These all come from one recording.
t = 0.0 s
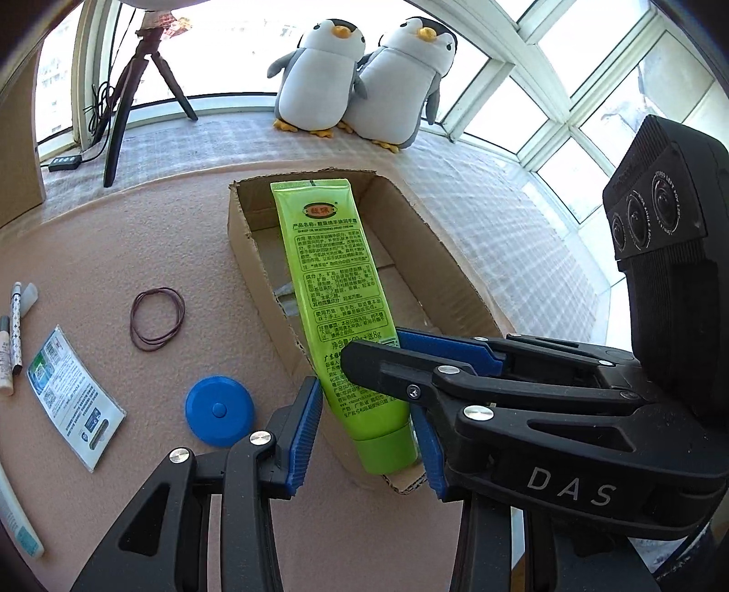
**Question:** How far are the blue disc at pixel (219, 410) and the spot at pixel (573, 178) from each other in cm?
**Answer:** 160.9 cm

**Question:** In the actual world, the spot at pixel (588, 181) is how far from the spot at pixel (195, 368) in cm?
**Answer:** 161.7 cm

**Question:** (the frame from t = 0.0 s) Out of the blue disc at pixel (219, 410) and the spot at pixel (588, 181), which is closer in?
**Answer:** the blue disc at pixel (219, 410)

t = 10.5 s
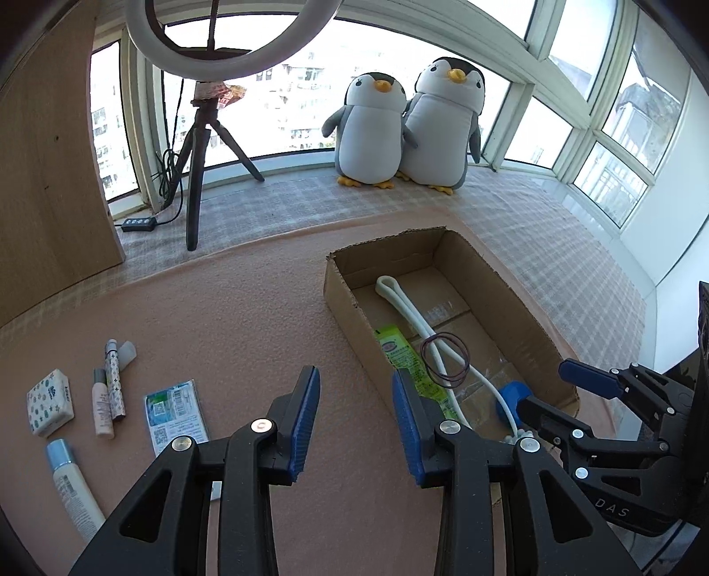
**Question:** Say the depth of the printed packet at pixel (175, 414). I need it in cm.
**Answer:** 18.6 cm

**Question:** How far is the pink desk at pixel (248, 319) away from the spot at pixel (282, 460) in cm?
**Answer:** 22.0 cm

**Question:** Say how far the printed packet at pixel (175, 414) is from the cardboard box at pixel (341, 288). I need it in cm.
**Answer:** 18.8 cm

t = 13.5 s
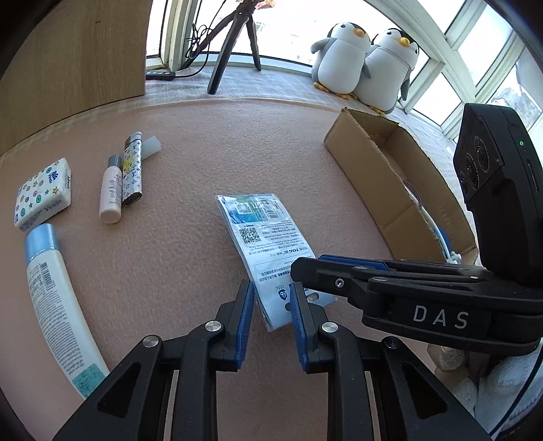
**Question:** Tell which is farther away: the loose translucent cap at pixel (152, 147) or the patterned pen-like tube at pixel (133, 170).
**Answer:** the loose translucent cap

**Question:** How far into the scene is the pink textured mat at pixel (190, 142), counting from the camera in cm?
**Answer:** 20.7 cm

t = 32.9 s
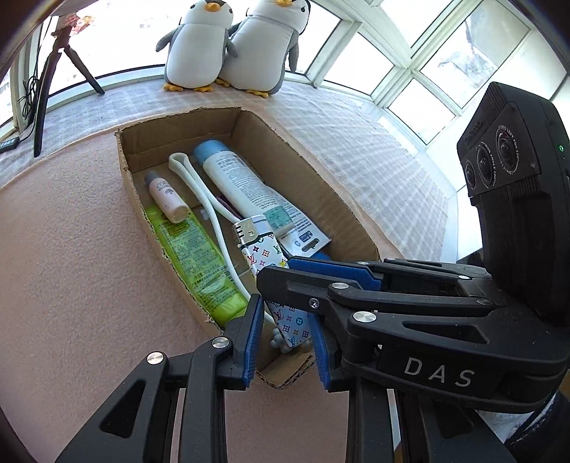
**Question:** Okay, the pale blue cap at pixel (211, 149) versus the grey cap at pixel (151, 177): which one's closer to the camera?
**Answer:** the grey cap

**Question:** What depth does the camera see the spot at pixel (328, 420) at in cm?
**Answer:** 16.2 cm

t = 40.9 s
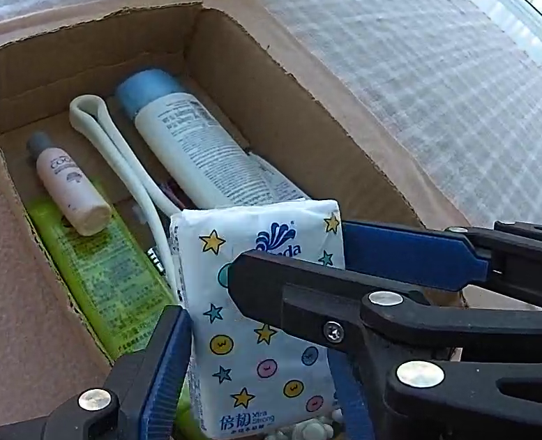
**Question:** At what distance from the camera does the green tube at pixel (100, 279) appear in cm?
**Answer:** 19.3 cm

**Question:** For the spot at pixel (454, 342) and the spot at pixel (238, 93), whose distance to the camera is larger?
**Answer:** the spot at pixel (238, 93)

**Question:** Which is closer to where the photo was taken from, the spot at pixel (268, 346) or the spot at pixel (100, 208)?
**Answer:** the spot at pixel (268, 346)

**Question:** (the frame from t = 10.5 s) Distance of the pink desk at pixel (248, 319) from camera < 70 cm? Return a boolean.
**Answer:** true

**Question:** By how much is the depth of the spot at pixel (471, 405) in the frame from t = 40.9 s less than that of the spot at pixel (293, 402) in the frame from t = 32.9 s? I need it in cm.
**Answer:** 11.2 cm

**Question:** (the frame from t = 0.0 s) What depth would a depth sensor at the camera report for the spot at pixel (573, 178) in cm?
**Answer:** 101.3 cm

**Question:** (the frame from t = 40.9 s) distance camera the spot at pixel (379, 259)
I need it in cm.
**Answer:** 14.3 cm

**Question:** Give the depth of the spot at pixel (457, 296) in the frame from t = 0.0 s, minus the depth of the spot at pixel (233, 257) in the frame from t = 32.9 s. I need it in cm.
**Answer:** 6.2 cm

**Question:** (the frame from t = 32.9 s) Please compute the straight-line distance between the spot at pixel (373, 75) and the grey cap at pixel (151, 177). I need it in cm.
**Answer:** 129.6 cm

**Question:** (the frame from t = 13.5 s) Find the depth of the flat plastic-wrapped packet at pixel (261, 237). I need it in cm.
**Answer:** 14.8 cm

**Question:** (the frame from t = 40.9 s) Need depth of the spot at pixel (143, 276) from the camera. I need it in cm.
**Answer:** 20.2 cm

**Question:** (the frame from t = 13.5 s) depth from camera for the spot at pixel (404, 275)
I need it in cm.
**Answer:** 7.2 cm

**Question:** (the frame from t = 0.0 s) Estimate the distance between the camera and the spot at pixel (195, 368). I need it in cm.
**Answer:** 17.8 cm

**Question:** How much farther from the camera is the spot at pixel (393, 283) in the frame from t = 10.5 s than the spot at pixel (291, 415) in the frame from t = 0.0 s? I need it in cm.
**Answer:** 21.0 cm

